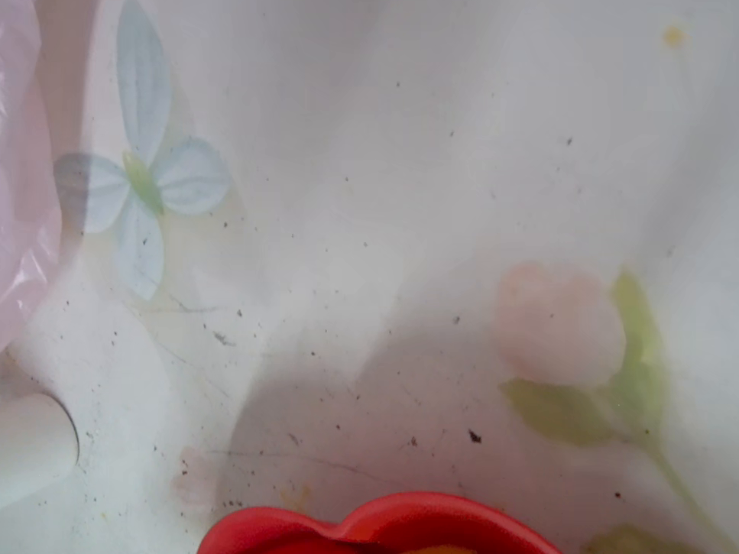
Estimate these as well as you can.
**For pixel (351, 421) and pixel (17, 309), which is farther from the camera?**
pixel (17, 309)

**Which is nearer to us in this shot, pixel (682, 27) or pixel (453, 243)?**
pixel (682, 27)

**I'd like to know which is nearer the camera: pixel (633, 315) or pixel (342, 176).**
pixel (633, 315)

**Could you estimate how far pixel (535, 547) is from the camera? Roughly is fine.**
129 millimeters

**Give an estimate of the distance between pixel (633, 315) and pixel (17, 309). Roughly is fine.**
249 millimeters

